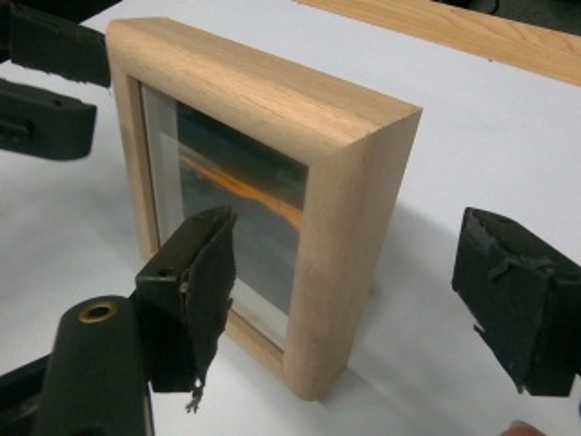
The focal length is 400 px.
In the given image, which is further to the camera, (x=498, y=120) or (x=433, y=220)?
(x=498, y=120)

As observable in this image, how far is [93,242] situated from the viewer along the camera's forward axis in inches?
9.74

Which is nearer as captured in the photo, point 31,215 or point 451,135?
point 451,135

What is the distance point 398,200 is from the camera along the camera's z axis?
227mm

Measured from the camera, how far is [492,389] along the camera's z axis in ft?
0.523

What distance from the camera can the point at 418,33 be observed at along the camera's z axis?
36.4 cm

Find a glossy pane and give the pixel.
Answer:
(240, 218)

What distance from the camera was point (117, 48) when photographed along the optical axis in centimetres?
13.0

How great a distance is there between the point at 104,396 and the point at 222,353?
0.493 ft

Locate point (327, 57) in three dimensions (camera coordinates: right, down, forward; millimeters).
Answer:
(31, -134, 328)

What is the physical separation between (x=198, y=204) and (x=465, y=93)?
0.214m

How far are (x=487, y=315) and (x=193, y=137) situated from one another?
10.6 cm

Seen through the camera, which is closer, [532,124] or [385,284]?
[385,284]

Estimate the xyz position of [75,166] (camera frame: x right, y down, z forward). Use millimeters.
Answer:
(-158, -38, 296)

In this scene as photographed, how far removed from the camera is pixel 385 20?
1.271 ft

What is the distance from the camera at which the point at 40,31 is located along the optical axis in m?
0.172

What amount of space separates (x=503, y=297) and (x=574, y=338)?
0.044 ft

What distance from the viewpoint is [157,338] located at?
0.068 m
